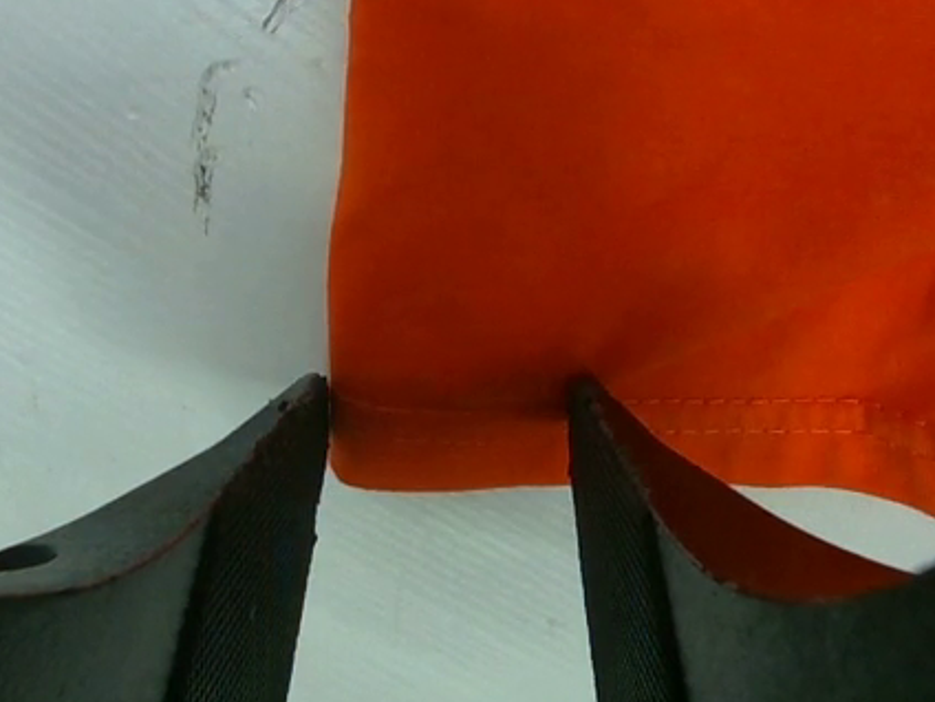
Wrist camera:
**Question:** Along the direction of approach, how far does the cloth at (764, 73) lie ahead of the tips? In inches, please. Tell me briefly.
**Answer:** The approach depth from the fingertips to the cloth at (764, 73) is about 0.8 in.

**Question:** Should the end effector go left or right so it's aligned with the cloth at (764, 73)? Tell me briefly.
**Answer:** With respect to the fingers, the cloth at (764, 73) is located on the right.

